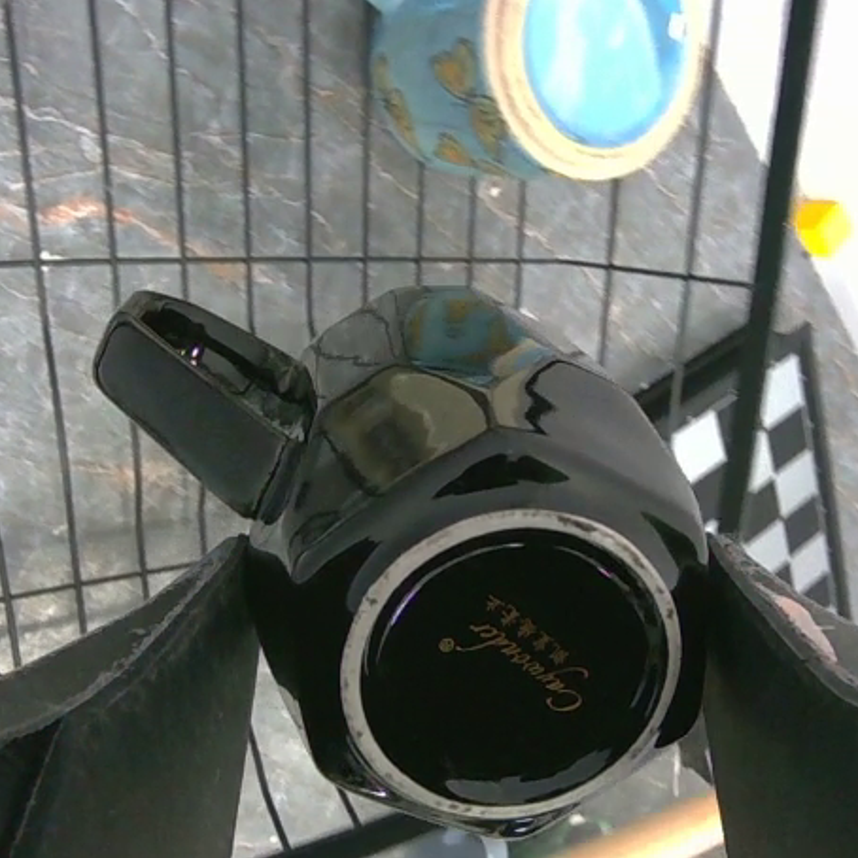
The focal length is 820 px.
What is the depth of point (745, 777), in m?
0.111
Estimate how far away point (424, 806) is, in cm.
11.9
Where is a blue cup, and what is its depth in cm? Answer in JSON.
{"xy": [531, 85], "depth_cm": 25.6}
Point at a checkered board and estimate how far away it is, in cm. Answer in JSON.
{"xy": [789, 530], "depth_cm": 55.2}
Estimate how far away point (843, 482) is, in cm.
63.3
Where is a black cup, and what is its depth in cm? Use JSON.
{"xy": [448, 473], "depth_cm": 11.1}
